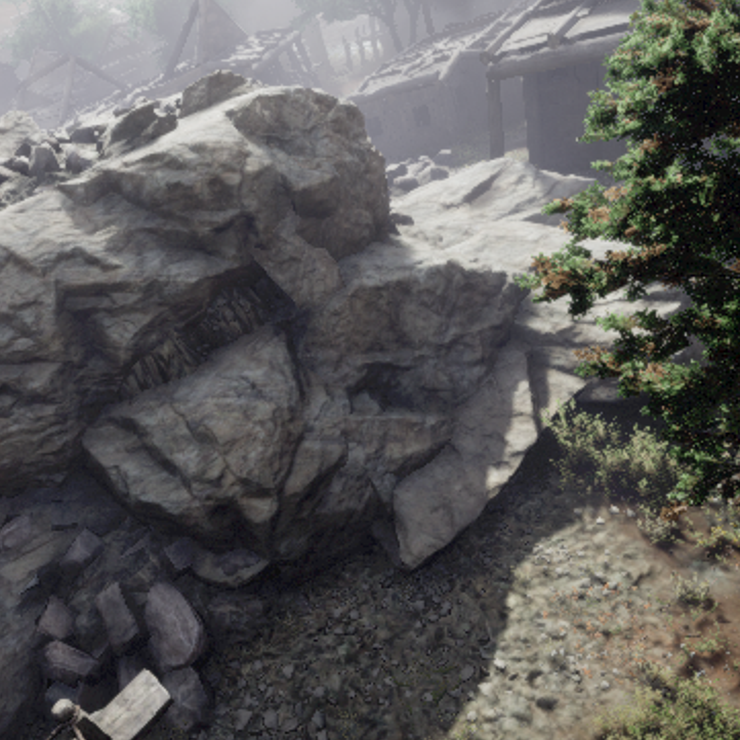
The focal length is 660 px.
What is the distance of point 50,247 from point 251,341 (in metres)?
3.81

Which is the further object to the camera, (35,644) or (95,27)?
(95,27)

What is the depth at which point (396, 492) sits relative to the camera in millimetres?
10918

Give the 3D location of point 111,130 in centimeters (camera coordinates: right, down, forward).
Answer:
(-511, -476, 1227)

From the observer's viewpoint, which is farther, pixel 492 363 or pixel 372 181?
pixel 372 181

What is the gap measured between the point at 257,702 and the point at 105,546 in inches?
144

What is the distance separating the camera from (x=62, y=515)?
10.7 meters

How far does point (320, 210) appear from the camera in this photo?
41.1 feet

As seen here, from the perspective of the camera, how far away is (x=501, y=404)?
11.9m

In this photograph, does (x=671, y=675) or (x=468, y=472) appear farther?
(x=468, y=472)

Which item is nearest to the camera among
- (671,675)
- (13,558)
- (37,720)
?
(671,675)

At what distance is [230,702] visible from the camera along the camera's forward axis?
29.8 ft

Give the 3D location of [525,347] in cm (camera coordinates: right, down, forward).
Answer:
(285, -44, 1312)

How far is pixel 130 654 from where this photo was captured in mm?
9494

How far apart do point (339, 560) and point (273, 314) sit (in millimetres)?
4565

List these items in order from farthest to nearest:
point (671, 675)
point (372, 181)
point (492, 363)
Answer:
1. point (372, 181)
2. point (492, 363)
3. point (671, 675)

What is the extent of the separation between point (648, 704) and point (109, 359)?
891 cm

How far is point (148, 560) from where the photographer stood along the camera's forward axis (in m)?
10.2

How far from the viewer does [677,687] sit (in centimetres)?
800

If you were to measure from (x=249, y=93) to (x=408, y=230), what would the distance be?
5.75 metres

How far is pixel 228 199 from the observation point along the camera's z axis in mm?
10940

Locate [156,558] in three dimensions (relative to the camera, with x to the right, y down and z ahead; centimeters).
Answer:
(-346, 305, 1020)

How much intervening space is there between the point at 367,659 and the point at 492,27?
30053 millimetres
